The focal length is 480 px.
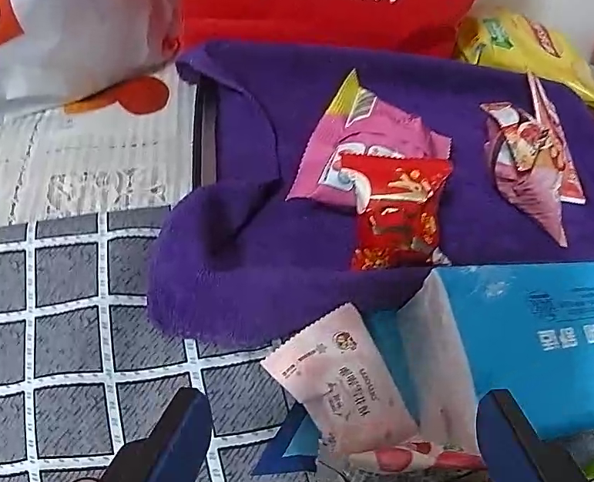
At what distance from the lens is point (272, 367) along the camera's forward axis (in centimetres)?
20.5

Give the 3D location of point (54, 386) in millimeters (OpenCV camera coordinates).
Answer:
(-116, 65, 195)

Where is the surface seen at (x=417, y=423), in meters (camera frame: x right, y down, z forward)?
(0.058, 0.088, 0.212)

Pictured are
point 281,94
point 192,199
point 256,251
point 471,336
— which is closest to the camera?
point 471,336

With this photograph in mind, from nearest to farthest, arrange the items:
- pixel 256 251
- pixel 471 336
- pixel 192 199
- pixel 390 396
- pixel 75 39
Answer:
pixel 471 336 < pixel 390 396 < pixel 192 199 < pixel 256 251 < pixel 75 39

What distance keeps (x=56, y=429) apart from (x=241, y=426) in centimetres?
8.8

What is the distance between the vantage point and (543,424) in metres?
0.162

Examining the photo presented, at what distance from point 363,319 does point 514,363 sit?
0.086 m

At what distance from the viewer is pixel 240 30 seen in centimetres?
33.2

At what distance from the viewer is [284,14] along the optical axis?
0.325 m

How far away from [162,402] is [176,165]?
0.498 feet

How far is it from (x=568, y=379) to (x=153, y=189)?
247mm

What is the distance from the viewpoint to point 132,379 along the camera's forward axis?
21.0 cm

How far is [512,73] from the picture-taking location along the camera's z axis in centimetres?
36.7

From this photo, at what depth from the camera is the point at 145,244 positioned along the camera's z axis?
0.809 feet

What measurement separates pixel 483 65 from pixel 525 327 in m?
0.268

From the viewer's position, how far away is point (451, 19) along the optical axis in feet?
1.105

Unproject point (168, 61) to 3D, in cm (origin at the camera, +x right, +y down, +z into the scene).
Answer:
(-11.0, -15.1, 37.0)

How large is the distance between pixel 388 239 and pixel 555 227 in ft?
0.469

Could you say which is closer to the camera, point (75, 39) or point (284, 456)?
point (284, 456)

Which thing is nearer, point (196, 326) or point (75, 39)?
point (196, 326)

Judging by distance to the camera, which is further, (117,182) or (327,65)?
(327,65)

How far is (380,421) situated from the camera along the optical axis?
198 mm
